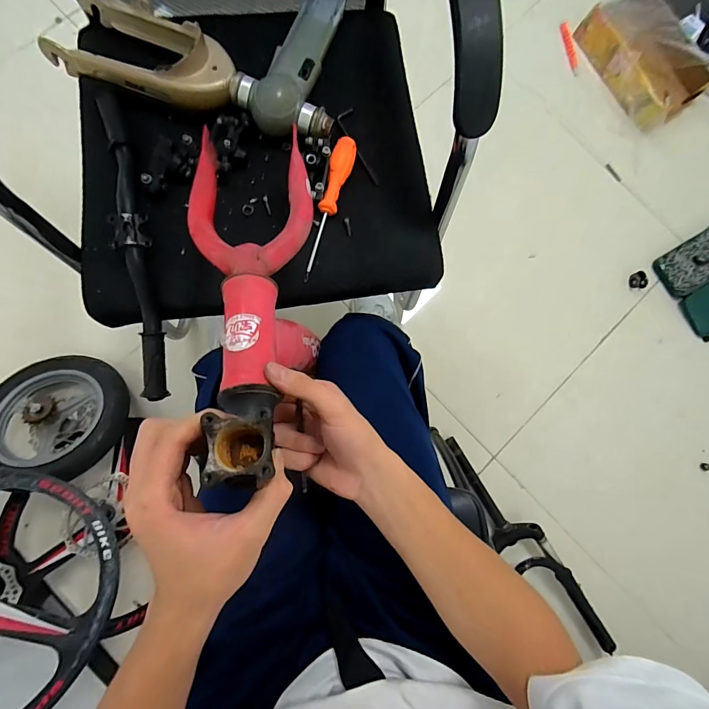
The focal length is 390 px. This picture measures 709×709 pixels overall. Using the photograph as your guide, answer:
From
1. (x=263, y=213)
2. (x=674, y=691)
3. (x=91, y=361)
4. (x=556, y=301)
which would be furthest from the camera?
(x=556, y=301)

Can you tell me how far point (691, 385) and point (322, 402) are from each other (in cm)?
114.4

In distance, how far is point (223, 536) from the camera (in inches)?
9.24

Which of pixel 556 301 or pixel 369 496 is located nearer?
pixel 369 496

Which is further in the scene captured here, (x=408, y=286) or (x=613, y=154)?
(x=613, y=154)

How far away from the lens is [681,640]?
0.981 metres

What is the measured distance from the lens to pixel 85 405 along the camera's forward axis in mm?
863

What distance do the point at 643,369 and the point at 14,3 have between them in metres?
1.962

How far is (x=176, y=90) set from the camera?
1.637ft

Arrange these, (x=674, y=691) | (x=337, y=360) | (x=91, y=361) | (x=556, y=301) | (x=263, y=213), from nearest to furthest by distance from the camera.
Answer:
1. (x=674, y=691)
2. (x=337, y=360)
3. (x=263, y=213)
4. (x=91, y=361)
5. (x=556, y=301)

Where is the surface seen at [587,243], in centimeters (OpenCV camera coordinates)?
(62.9, -30.0, 102.4)

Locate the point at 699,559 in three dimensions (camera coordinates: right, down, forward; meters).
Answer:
(0.879, 0.521, 0.972)

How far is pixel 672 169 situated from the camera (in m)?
1.074

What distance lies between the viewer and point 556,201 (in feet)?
3.499

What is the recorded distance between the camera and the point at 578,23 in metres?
1.041

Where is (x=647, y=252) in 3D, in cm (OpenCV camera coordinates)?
(77.7, -27.1, 100.5)

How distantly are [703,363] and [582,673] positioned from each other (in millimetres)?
1069

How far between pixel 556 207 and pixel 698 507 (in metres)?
0.860

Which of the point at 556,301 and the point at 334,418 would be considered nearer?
the point at 334,418

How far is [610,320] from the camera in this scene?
1.005m

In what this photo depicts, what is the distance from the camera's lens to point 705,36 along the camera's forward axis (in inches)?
41.77

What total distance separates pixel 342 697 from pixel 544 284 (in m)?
0.965

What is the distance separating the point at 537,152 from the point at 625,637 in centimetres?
135.8
